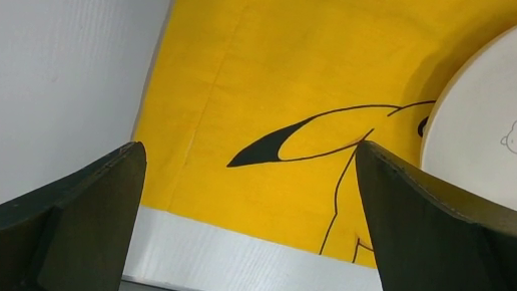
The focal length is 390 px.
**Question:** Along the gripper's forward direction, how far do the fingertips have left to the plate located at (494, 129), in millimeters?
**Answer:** 94 millimeters

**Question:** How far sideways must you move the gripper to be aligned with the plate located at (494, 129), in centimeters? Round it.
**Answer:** right 19 centimeters

